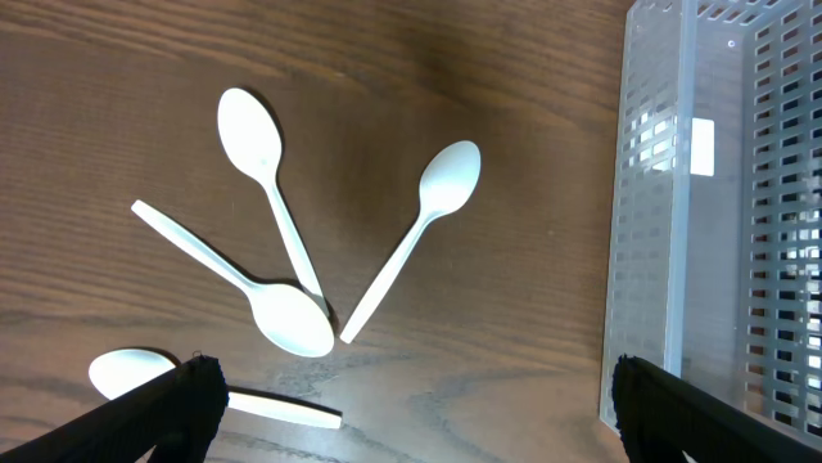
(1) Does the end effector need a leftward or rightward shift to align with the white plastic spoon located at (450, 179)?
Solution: right
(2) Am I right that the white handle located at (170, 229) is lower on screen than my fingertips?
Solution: no
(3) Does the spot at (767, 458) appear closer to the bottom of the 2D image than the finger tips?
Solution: yes
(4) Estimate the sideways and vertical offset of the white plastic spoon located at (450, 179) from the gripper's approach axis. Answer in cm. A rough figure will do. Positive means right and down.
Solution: 3, 3
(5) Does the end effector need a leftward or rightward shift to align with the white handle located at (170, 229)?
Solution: left
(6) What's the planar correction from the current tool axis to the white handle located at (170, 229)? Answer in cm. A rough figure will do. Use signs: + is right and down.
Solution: -17, 5
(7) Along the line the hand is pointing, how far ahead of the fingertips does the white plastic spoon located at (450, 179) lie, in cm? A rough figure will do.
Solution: 22
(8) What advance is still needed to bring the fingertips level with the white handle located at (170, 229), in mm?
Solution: 186
